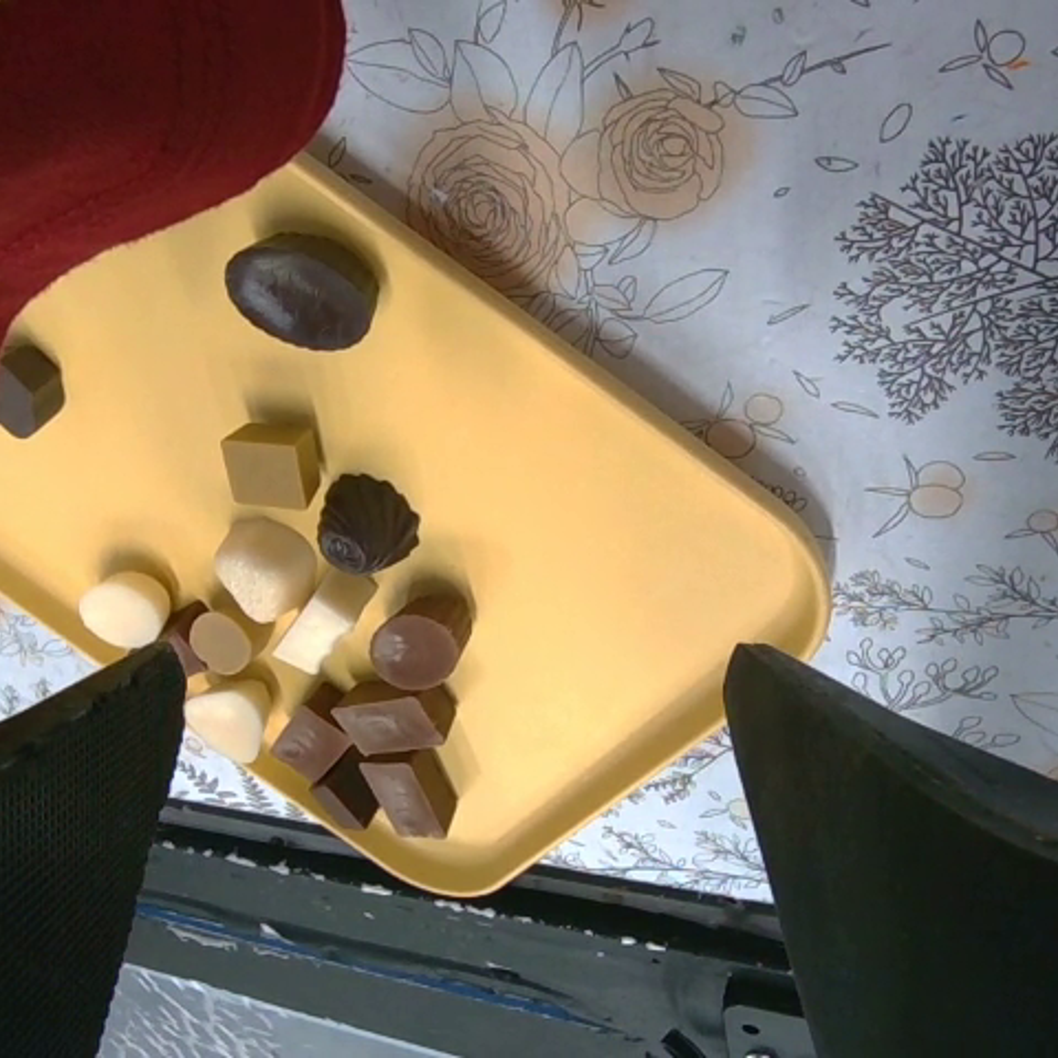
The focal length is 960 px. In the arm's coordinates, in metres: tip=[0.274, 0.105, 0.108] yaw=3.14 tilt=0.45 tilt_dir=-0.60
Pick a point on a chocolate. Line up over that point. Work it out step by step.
Chocolate: at (300, 285)
Going straight down, the gripper lands at: (610, 401)
Offset right in the image ≈ -0.072 m
Offset up in the image ≈ 0.021 m
Image right, in the arm's axes = (cos(yaw), sin(yaw)) = (cos(3.14), sin(3.14)) = (-1.000, 0.002)
Image up, in the arm's axes = (-sin(yaw), cos(yaw)) = (-0.002, -1.000)
Move = offset right * image right + offset up * image up = -0.072 * (-1.000, 0.002) + 0.021 * (-0.002, -1.000) = (0.072, -0.021) m
New position = tip + move = (0.274, 0.105) + (0.072, -0.021) = (0.346, 0.084) m
Distance to move = sqrt(0.072^2 + (-0.021)^2) = 0.075 m
Already lined up (within 0.02 m)? 0.075 >= 0.02, so no
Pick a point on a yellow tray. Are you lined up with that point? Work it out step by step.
Yellow tray: at (631, 560)
Going straight down, the gripper lands at: (610, 401)
Offset right in the image ≈ 0.006 m
Offset up in the image ≈ -0.052 m
Image right, in the arm's axes = (cos(yaw), sin(yaw)) = (cos(3.14), sin(3.14)) = (-1.000, 0.002)
Image up, in the arm's axes = (-sin(yaw), cos(yaw)) = (-0.002, -1.000)
Move = offset right * image right + offset up * image up = 0.006 * (-1.000, 0.002) + (-0.052) * (-0.002, -1.000) = (-0.006, 0.052) m
New position = tip + move = (0.274, 0.105) + (-0.006, 0.052) = (0.268, 0.157) m
Distance to move = sqrt((-0.006)^2 + 0.052^2) = 0.052 m
Lined up (within 0.02 m)? 0.052 >= 0.02, so no
